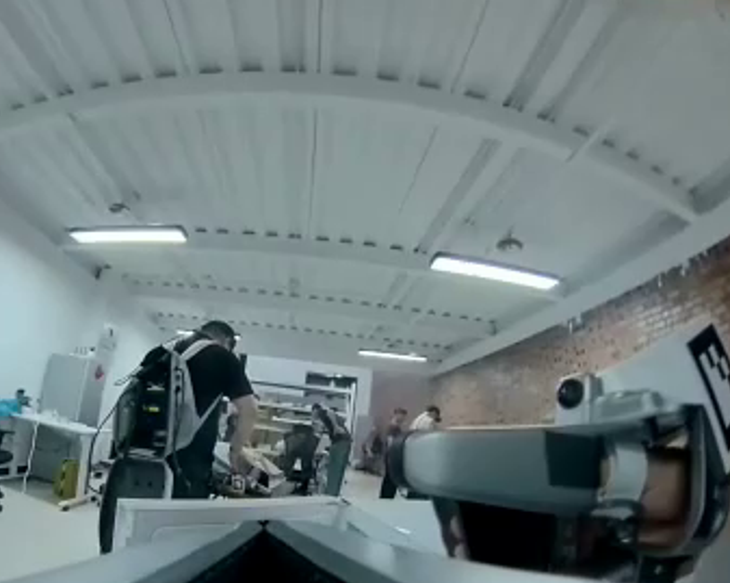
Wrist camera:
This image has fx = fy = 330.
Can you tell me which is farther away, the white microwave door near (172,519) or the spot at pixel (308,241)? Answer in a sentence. Comparing how far the white microwave door near (172,519) and the spot at pixel (308,241) are from the camera, the farther is the spot at pixel (308,241).
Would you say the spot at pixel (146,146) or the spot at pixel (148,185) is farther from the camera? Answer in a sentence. In terms of distance to the camera, between the spot at pixel (146,146) and the spot at pixel (148,185) the larger belongs to the spot at pixel (148,185).
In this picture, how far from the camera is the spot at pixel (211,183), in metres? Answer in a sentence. The distance between the camera and the spot at pixel (211,183) comes out to 2.55m.
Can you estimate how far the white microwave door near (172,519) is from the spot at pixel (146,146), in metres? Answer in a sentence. As the crow flies, the spot at pixel (146,146) to the white microwave door near (172,519) is 2.69m.
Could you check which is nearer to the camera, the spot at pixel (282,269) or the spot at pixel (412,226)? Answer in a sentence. Of the spot at pixel (282,269) and the spot at pixel (412,226), the shallower in depth is the spot at pixel (412,226).
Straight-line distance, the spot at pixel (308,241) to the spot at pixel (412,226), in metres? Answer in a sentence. The distance of the spot at pixel (308,241) from the spot at pixel (412,226) is about 1.01m.
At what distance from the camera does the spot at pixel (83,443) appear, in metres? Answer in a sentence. The spot at pixel (83,443) sits 1.98m from the camera.
